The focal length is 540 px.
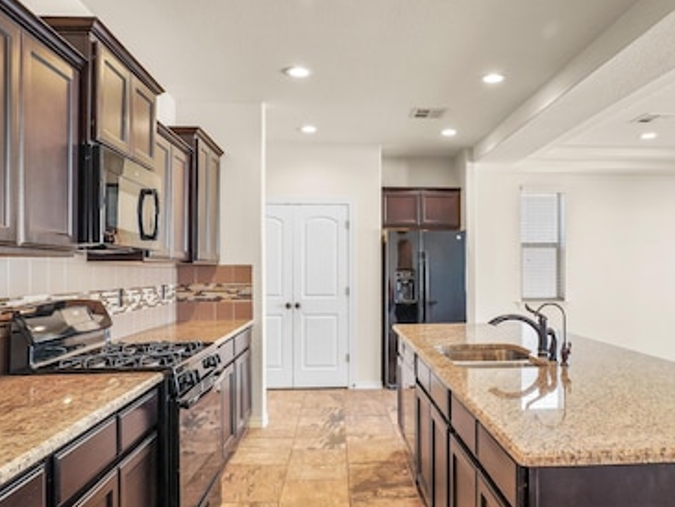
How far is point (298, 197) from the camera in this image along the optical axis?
586 cm

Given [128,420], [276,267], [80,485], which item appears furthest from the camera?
[276,267]

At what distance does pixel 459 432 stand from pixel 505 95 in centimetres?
304

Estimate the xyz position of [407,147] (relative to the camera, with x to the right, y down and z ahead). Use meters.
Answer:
(0.81, -1.18, 6.01)

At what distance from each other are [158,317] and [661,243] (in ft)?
19.4

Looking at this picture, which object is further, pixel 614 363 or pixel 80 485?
pixel 614 363

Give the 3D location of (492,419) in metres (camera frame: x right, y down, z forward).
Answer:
(0.44, 0.46, 1.46)

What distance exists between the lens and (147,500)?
207 cm

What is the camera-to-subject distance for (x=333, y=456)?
3.70 m

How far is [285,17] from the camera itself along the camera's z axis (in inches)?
117

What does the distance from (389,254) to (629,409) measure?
4.18 meters

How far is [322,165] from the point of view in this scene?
589 cm

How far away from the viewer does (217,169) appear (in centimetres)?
446

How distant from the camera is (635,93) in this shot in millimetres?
3429

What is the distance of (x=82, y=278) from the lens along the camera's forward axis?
2.93m

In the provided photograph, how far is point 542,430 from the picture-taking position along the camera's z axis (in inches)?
52.9

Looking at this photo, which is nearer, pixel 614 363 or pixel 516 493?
pixel 516 493

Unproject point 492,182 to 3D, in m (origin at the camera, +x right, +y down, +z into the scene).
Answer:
(1.92, -0.86, 6.49)

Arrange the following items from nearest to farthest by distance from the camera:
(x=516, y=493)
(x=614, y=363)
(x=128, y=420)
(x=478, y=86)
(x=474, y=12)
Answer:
(x=516, y=493), (x=128, y=420), (x=614, y=363), (x=474, y=12), (x=478, y=86)

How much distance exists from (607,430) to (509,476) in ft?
0.92

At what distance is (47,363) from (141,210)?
0.81 meters

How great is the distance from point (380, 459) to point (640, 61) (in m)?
2.89

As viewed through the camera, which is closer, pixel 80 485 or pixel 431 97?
pixel 80 485
